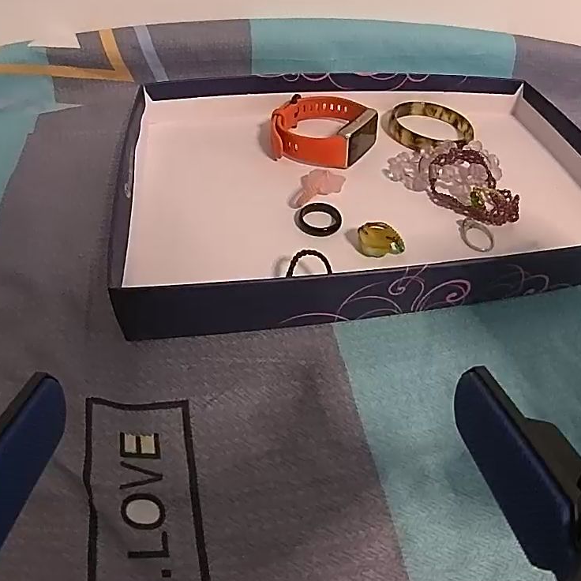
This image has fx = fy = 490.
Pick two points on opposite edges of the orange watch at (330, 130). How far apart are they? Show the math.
Actual size ≈ 6.7 cm
Edges: (271, 122), (376, 138)
Size in the image = √((376 − 271)² + (138 − 122)²) = 106 px
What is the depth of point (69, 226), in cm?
24.4
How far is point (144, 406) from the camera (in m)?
0.171
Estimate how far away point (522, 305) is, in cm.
20.8
